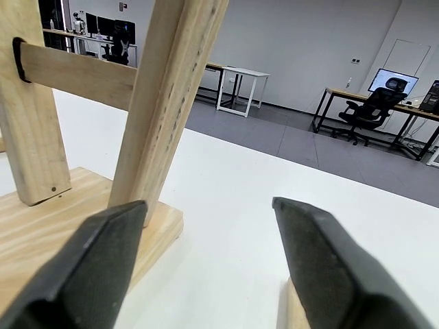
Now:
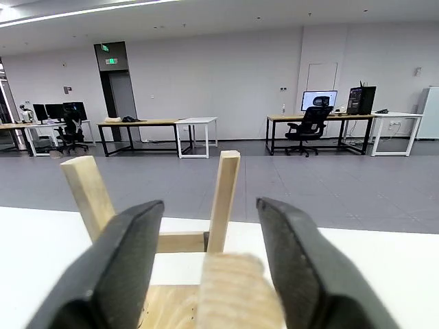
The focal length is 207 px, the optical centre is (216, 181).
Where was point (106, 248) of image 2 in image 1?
on the gripper
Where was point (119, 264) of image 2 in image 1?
on the gripper
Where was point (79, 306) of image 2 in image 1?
on the gripper
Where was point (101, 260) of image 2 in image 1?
on the gripper
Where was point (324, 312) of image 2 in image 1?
on the gripper
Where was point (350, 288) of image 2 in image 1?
on the gripper
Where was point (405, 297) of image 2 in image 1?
out of view
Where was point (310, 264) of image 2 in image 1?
on the gripper
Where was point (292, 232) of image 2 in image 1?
on the gripper
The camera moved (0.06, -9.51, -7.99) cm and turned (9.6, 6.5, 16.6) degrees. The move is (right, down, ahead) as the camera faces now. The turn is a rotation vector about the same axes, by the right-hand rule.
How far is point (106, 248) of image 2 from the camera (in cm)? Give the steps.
Match in image 1: it moves with the camera, so can't triangulate
Estimated depth ≈ 6.3 cm
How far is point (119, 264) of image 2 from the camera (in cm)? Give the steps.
Match in image 1: it moves with the camera, so can't triangulate
Estimated depth ≈ 6.3 cm
